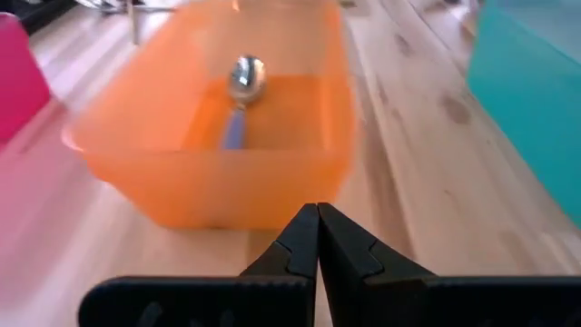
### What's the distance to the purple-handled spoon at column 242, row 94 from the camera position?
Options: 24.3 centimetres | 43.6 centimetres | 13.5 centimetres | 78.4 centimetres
24.3 centimetres

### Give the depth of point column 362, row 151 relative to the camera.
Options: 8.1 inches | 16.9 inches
8.1 inches

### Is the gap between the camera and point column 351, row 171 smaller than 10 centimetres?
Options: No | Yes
No

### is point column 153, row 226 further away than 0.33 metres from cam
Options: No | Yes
No

